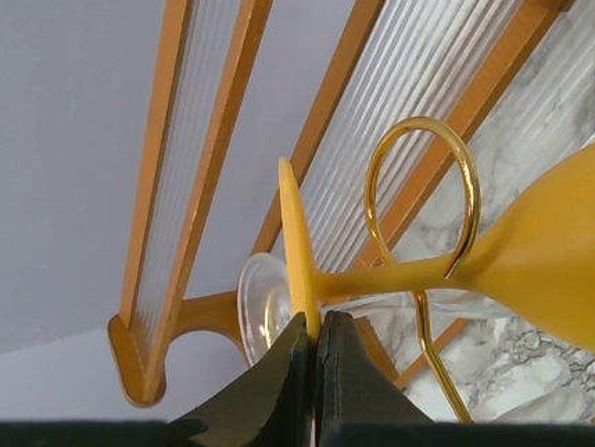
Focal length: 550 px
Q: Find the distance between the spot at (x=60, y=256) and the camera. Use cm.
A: 65.5cm
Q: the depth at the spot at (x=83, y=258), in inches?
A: 26.5in
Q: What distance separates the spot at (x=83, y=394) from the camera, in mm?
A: 674mm
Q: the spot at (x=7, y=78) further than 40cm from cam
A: yes
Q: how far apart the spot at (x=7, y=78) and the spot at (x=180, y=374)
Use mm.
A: 403mm
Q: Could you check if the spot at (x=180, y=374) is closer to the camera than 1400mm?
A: yes
